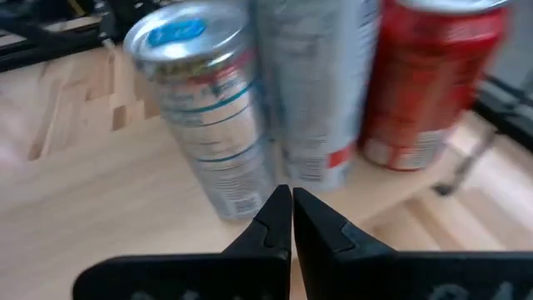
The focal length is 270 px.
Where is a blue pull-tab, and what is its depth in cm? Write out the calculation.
Position in the image: (180, 32)
Opposite edges: (147, 38), (205, 26)
Size in the image = sqrt((205 - 147)**2 + (38 - 26)**2) = 59 px
True size ~ 2.4 cm
Distance = focal length * true size / size in the image = 270 * 2.4 / 59 = 11.0 cm
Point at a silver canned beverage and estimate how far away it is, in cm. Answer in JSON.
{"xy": [319, 32], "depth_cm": 11.8}
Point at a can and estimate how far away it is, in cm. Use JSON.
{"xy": [441, 36], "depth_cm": 12.9}
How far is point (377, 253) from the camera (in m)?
0.057
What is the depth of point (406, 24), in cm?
13.5
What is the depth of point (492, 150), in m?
0.268
